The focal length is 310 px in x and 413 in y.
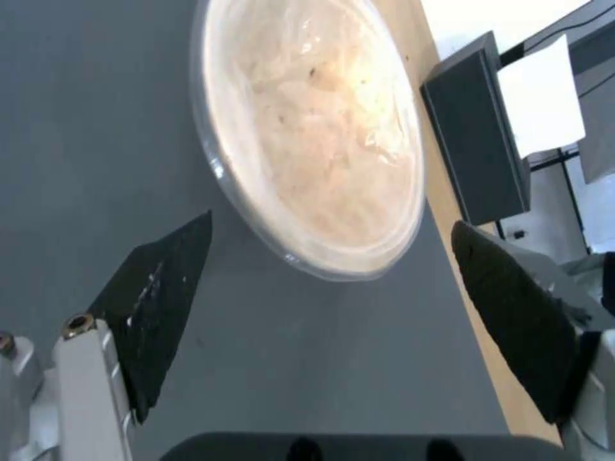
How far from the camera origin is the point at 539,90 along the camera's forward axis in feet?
1.52

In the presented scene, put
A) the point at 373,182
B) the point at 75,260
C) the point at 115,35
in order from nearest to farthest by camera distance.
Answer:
the point at 75,260 → the point at 115,35 → the point at 373,182

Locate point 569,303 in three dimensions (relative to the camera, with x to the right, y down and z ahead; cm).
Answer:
(6.9, 1.4, 8.0)

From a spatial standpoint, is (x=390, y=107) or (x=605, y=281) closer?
(x=390, y=107)

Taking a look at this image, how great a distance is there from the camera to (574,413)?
0.08 meters

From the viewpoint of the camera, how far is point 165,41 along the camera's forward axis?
19.0 centimetres

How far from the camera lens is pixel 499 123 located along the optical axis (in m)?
0.44

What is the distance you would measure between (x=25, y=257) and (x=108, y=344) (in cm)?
9.3

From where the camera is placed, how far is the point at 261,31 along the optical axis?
0.18 meters

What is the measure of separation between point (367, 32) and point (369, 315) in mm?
182

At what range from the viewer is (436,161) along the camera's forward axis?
0.47m

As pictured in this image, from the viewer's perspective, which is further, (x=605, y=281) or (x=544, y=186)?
(x=544, y=186)

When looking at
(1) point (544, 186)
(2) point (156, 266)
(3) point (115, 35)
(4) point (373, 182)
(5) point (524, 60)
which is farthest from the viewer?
(1) point (544, 186)

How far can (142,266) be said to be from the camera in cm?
9.0

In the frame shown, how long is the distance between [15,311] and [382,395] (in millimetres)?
260

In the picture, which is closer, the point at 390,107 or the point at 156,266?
the point at 156,266

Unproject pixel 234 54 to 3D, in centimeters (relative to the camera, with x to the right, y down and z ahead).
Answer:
(-3.4, -6.5, 15.0)

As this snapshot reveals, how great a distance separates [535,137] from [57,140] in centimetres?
59.3

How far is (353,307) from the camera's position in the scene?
10.83 inches

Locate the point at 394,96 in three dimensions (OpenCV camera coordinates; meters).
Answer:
(0.076, -0.088, 0.266)

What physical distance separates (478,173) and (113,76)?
48.7 centimetres

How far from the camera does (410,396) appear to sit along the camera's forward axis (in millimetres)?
316

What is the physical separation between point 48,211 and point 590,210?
2.92 metres
